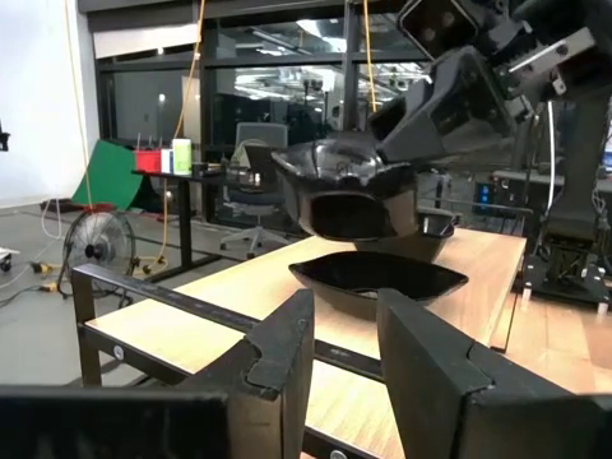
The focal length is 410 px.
From where the camera sits, does the point at [437, 59] lie nearer than the point at [73, 352]? Reply YES or NO.

YES.

From where the camera sits, does the point at [102, 82] lie nearer than the point at [211, 246]? Reply YES or NO.

NO.

From where the camera sits, does the point at [417, 332] lie nearer than the point at [46, 179]? Reply YES or NO.

YES.

How far from the camera would you say the point at [170, 103] is?

Around 4.77 m.

